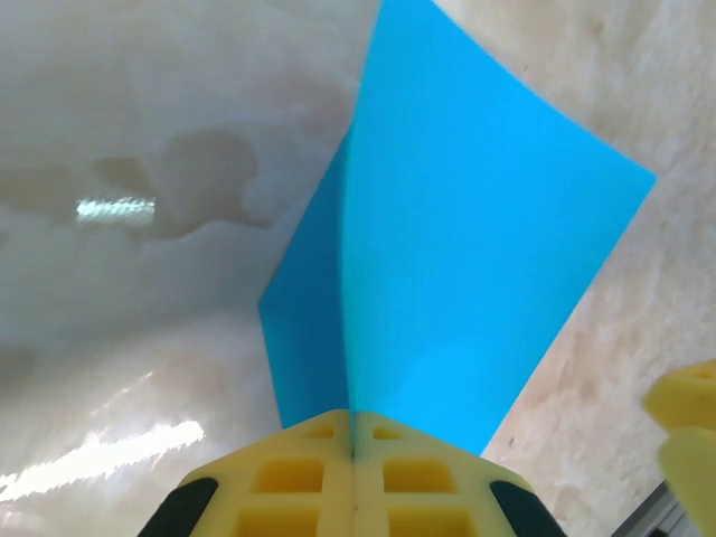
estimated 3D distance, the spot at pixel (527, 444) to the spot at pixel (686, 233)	0.240 m
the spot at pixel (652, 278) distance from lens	0.322 m
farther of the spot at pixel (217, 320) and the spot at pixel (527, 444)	The spot at pixel (527, 444)
